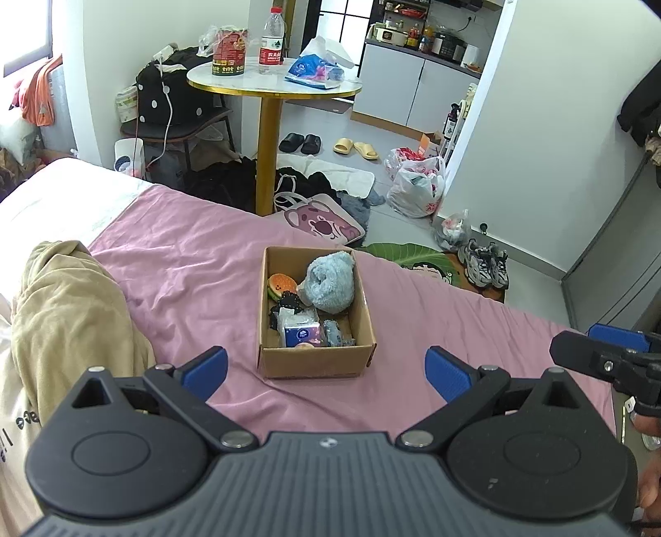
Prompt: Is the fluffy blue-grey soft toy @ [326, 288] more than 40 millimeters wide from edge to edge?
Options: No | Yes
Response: Yes

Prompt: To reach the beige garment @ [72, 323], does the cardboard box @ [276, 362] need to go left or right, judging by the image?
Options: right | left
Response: left

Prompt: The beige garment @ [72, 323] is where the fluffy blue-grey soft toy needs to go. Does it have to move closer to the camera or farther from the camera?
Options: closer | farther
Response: closer

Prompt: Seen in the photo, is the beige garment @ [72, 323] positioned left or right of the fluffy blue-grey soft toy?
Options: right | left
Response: left

